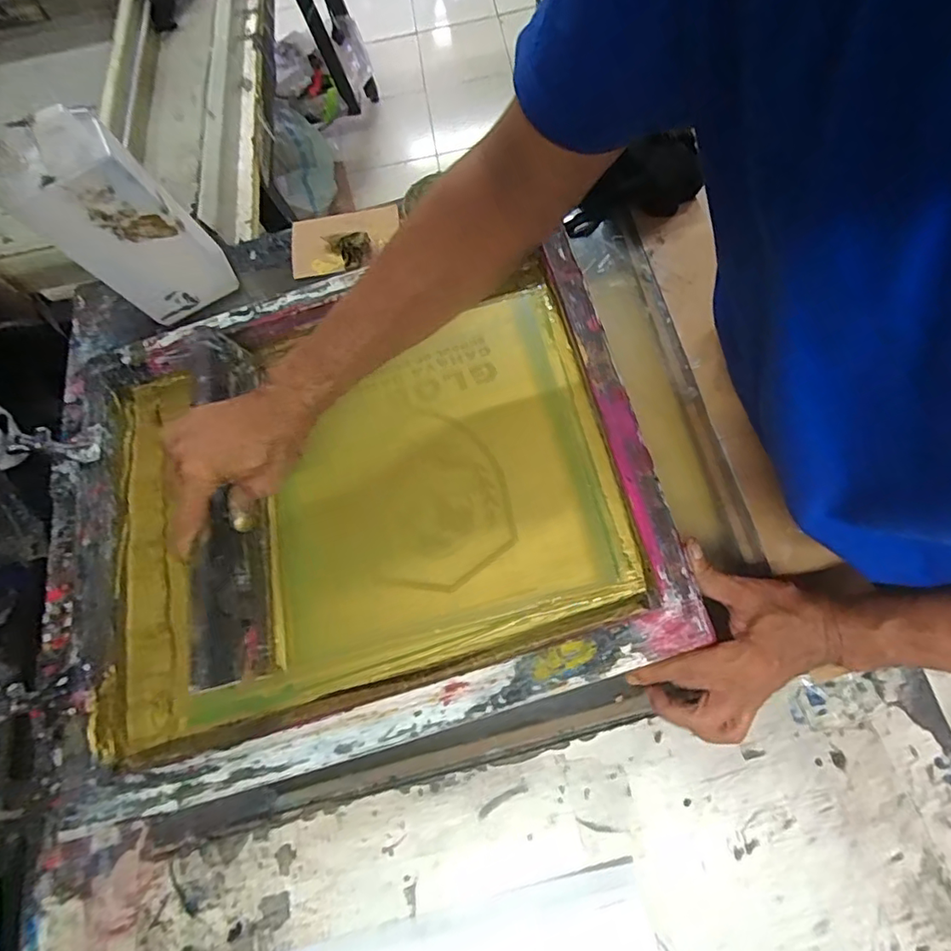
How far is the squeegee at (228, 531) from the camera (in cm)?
46.1
